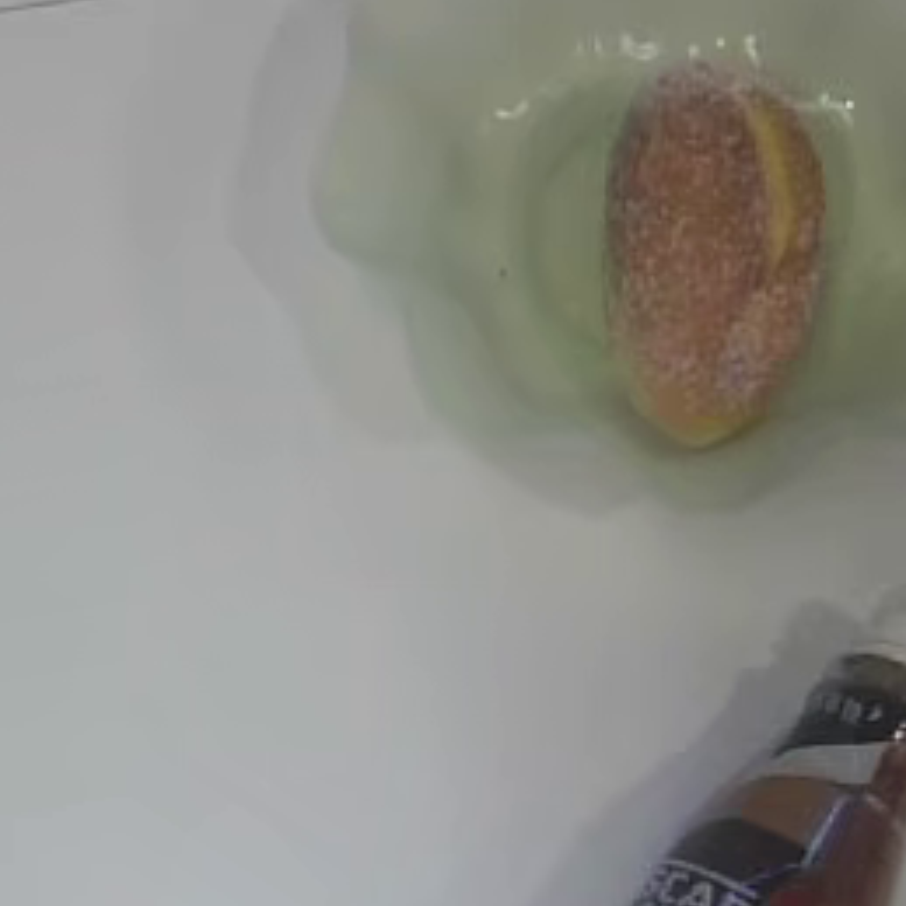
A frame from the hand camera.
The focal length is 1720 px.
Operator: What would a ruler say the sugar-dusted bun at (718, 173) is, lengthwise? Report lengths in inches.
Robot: 4.2 in.
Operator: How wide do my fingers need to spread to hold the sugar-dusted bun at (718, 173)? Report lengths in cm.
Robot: 5.8 cm.
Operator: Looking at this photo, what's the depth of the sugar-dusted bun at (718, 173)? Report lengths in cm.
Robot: 47.5 cm.
